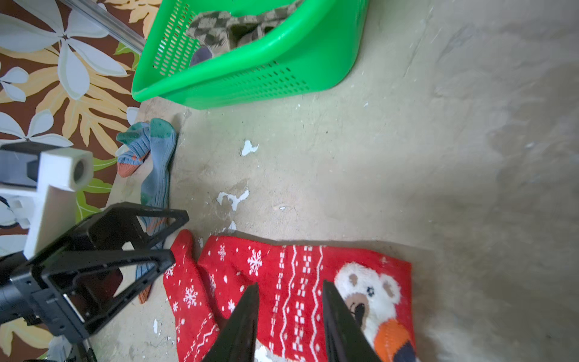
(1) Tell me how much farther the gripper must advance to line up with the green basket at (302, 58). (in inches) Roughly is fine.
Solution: 5 in.
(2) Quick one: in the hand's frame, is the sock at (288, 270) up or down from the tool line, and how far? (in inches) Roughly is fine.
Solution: Down by 2 in.
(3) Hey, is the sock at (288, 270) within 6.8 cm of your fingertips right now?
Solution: Nope.
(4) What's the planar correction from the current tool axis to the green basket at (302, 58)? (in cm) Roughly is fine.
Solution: Right by 1 cm, up by 10 cm.
